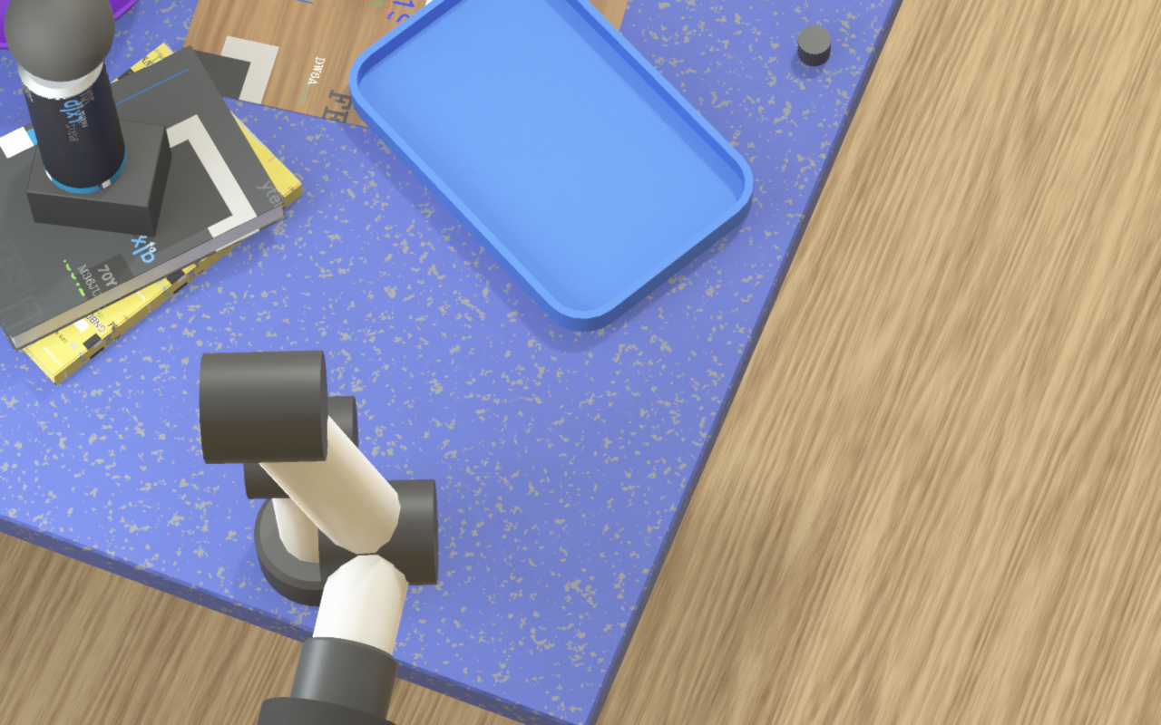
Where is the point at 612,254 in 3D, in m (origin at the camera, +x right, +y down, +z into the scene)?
(0.021, -0.070, 3.015)

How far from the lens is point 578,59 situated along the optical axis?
121.16 inches

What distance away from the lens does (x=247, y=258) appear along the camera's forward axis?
3024 mm

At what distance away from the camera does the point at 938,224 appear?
154.37 inches

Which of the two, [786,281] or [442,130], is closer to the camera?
[442,130]

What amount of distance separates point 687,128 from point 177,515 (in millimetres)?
423

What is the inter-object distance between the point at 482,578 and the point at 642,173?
302mm

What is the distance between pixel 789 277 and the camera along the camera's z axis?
390.3cm

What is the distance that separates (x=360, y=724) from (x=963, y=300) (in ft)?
4.582

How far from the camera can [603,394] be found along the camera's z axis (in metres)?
2.976

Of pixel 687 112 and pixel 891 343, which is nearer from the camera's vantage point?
pixel 687 112

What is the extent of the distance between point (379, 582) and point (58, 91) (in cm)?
40.9

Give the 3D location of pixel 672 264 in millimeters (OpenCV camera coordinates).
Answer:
(59, -63, 2994)

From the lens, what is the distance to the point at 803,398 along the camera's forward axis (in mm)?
3854

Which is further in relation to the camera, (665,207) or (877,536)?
(877,536)

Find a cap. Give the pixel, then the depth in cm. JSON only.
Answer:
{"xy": [814, 45], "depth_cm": 306.3}

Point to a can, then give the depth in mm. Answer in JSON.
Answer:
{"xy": [76, 130], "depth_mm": 2876}

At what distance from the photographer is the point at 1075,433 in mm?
3835

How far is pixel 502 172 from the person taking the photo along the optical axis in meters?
3.042
